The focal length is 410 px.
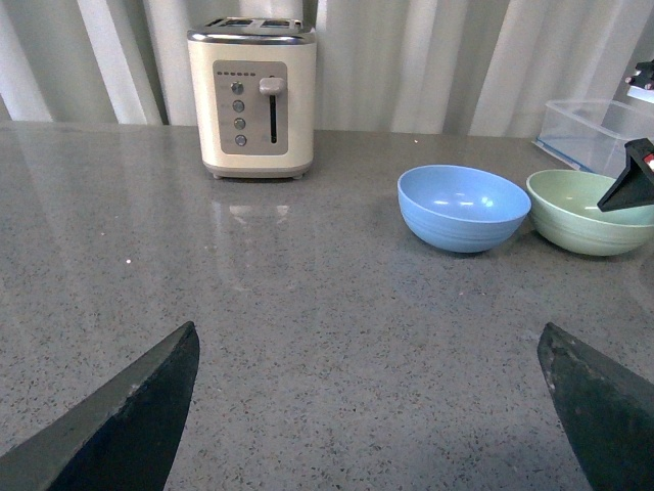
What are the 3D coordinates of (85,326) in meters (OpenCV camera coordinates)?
(-0.187, 0.058, 0.313)

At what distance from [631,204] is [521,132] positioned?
1.495 ft

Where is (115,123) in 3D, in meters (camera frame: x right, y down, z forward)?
(-0.404, -0.246, 0.776)

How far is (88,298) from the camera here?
0.342 m

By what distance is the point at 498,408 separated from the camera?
26.8cm

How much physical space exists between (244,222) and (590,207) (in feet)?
1.328

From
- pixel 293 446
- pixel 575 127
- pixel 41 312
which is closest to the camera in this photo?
pixel 293 446

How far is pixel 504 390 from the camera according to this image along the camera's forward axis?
281mm

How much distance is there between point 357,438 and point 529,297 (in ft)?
0.722

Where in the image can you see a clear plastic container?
(593, 129)

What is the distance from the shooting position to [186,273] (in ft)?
1.238

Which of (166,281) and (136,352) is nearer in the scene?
(136,352)

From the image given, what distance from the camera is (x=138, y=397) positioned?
0.239 ft

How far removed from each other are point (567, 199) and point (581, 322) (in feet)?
0.657

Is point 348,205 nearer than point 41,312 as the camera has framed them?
No

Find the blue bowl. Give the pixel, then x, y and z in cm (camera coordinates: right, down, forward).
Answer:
[461, 207], at (15.7, -5.2, 47.6)

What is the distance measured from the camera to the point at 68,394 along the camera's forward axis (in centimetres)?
26.2

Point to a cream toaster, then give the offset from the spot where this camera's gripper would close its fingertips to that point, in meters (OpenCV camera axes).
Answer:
(252,96), offset (-0.096, -0.204, 0.378)

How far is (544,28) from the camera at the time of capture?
0.700 meters

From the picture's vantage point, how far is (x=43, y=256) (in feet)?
1.280
